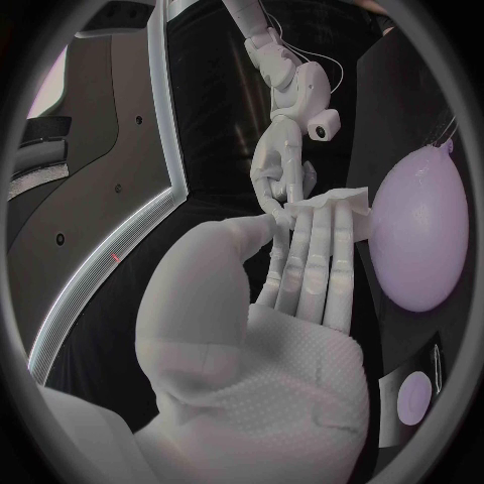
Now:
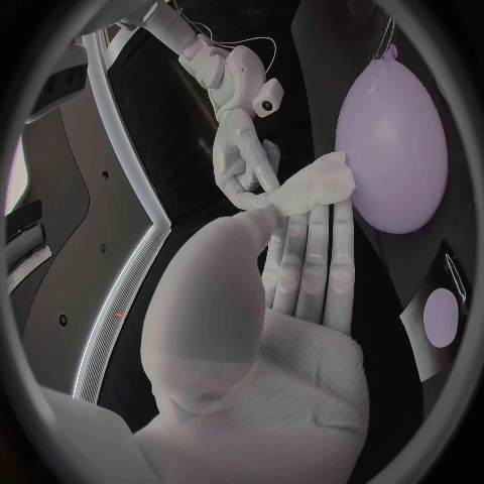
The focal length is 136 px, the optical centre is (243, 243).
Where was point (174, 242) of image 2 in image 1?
[187, 212]
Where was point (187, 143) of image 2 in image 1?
[225, 124]
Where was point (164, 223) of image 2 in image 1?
[182, 190]
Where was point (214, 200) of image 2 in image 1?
[236, 189]
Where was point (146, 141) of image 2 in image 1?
[186, 106]
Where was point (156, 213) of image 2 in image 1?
[177, 177]
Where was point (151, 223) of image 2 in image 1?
[170, 184]
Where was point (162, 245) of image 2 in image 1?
[175, 209]
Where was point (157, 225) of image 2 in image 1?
[175, 189]
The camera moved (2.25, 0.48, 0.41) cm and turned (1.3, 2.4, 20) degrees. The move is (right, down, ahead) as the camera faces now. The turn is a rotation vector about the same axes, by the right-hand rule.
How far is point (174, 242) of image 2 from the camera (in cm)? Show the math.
Same point in image 1: (187, 212)
Lens distortion: too large to triangulate
Estimated depth ≈ 136.1 cm
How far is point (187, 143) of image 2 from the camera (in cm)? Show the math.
Same point in image 1: (225, 124)
Lens distortion: too large to triangulate
Estimated depth ≈ 100.5 cm
